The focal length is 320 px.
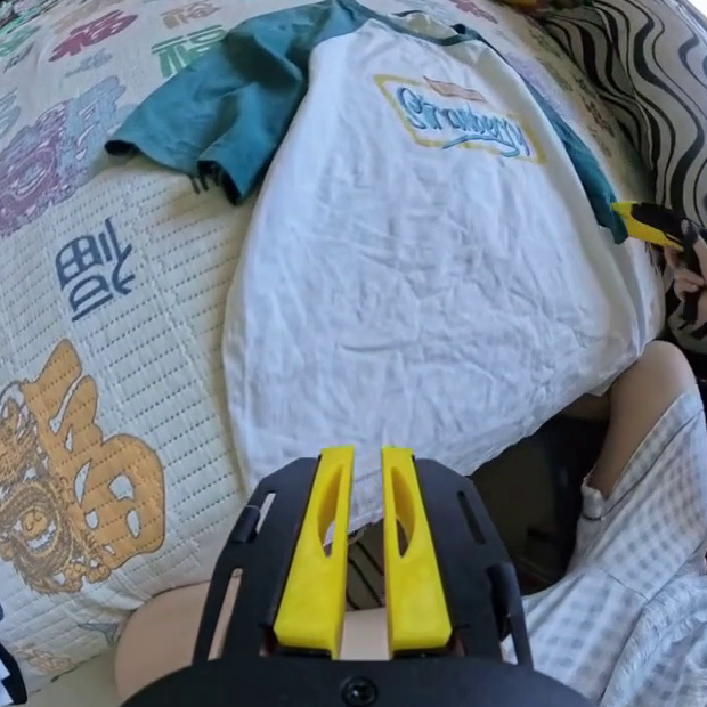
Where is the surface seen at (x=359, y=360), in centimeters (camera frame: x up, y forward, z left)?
(-0.6, 26.2, -0.5)

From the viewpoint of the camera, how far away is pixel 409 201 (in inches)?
11.67

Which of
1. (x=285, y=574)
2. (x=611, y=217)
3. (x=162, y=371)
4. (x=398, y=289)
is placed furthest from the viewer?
(x=611, y=217)

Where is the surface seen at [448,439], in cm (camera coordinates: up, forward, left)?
(-7.8, 28.2, -8.9)

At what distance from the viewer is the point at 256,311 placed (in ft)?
0.788

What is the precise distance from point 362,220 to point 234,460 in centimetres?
22.6

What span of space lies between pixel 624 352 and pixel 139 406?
0.600 metres

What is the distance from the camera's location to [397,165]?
0.297 meters

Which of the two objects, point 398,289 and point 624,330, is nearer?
point 398,289

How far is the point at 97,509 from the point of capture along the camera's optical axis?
18.4 cm

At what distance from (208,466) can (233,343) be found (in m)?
0.094

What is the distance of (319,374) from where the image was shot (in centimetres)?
25.1

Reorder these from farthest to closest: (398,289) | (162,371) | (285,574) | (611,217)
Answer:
(611,217) > (398,289) > (162,371) > (285,574)

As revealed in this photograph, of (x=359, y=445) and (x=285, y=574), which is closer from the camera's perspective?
(x=285, y=574)

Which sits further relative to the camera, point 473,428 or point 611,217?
point 611,217

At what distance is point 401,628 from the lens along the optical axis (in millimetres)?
48

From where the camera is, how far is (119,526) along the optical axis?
0.611 ft

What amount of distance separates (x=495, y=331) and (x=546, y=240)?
160 millimetres

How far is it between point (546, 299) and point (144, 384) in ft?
1.334

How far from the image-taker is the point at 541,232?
0.349 m

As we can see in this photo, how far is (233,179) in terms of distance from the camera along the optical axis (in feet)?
0.750

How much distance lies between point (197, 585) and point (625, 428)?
574mm

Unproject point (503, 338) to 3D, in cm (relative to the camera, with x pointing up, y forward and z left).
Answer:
(2.1, 31.0, -15.2)
